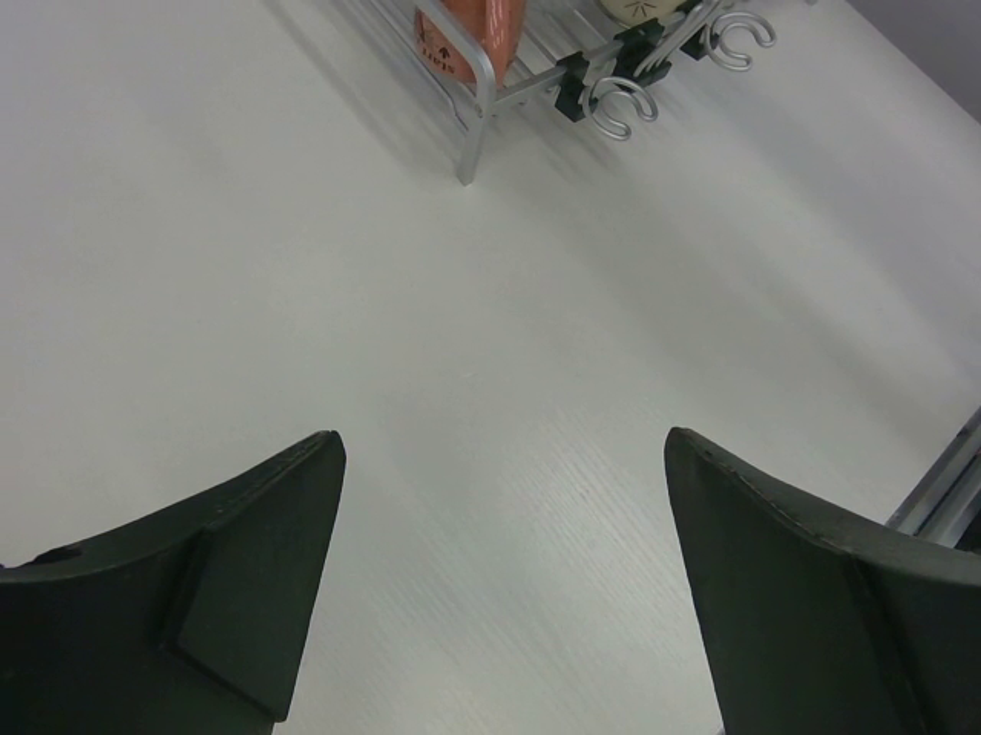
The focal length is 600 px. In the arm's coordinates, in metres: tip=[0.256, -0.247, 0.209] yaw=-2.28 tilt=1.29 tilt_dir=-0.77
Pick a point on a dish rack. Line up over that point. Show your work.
Dish rack: pixel (587, 65)
Where the gripper would land: (438, 545)
Gap right in the image ≈ 0.075 m
Gap up in the image ≈ 0.283 m
Image right, in the arm's axes = (cos(yaw), sin(yaw)) = (cos(-2.28), sin(-2.28)) = (-0.651, -0.759)
Image up, in the arm's axes = (-sin(yaw), cos(yaw)) = (0.759, -0.651)
Move = gap right · image right + gap up · image up = 0.075 · (-0.651, -0.759) + 0.283 · (0.759, -0.651) = (0.166, -0.241) m
Goal = tip + move = (0.256, -0.247) + (0.166, -0.241) = (0.422, -0.488) m
Distance to move = √(0.166² + (-0.241)²) = 0.293 m
Already lined up (within 0.02 m)? 0.293 ≥ 0.02, so no
